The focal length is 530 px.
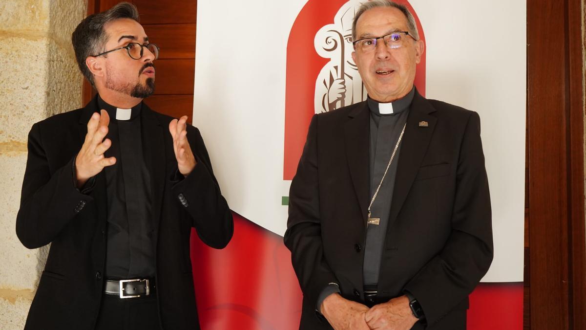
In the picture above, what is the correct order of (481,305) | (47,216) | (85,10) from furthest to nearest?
(85,10) → (481,305) → (47,216)

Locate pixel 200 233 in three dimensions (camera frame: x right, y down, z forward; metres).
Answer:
(-0.42, 0.31, 2.40)

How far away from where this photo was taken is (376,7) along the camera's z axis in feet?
7.43

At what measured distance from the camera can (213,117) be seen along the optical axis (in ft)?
9.90

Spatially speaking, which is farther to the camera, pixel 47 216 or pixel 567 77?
pixel 567 77

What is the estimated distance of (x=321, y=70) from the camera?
116 inches

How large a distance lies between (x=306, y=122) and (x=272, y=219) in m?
0.57

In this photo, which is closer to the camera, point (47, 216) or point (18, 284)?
point (47, 216)

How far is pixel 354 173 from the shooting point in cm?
208

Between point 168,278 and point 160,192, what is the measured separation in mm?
382

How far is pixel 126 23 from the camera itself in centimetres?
259

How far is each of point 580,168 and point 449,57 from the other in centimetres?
91

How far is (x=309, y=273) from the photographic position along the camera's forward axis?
2002mm

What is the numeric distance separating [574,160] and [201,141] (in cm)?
197

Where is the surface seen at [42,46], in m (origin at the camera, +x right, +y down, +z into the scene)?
(-1.37, -0.64, 2.88)

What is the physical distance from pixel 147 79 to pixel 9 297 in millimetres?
1400

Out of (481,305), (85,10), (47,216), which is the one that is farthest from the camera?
(85,10)

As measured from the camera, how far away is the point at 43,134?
2.31 meters

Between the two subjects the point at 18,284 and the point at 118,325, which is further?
the point at 18,284

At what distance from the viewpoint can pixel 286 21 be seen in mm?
2994

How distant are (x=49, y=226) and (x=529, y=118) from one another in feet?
7.97

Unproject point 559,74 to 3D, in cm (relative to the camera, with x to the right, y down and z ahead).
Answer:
(144, -49, 286)

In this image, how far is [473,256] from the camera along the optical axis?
6.17 ft
